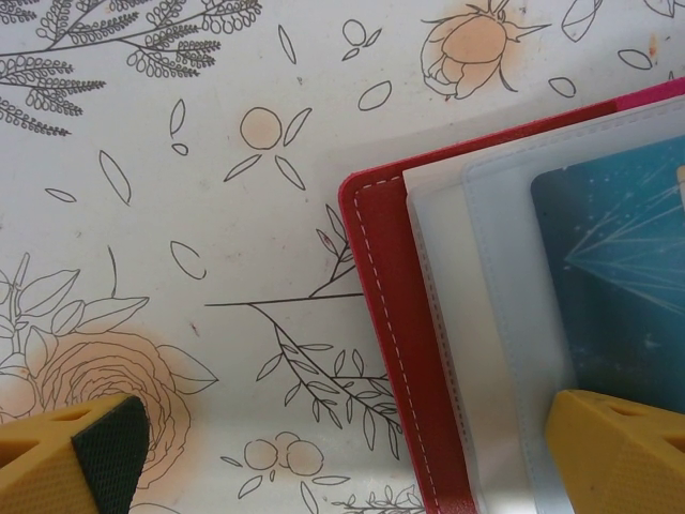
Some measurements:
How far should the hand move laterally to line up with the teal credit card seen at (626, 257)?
About 2.2 inches to the right.
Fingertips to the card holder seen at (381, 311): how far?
Approximately 1.0 inches.
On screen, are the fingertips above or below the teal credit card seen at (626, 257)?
In the image, the fingertips are below the teal credit card seen at (626, 257).
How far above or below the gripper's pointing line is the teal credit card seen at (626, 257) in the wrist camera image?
About 1.4 inches up.
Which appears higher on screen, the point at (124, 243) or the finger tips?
In the image, the point at (124, 243) appears higher than the finger tips.
